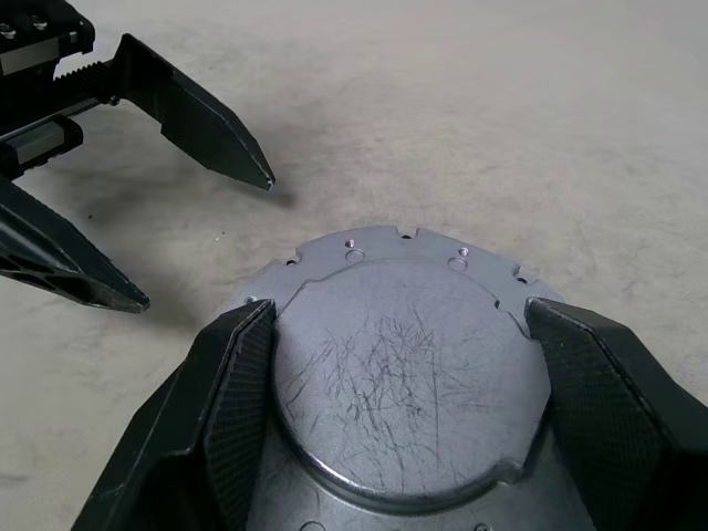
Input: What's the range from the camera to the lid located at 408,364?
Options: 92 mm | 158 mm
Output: 92 mm
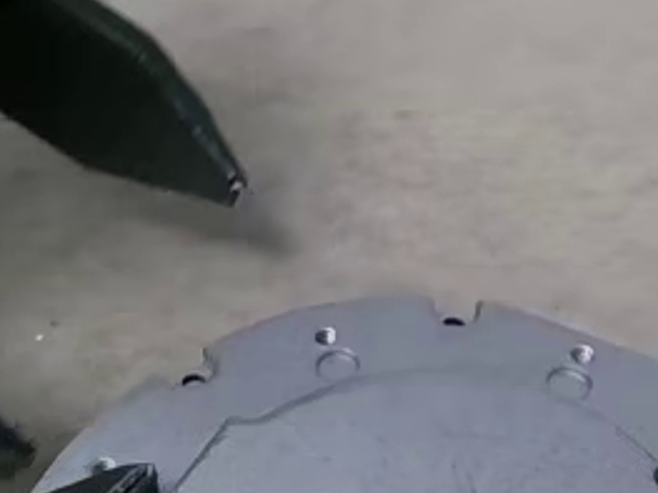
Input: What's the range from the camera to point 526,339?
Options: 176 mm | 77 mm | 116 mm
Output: 116 mm
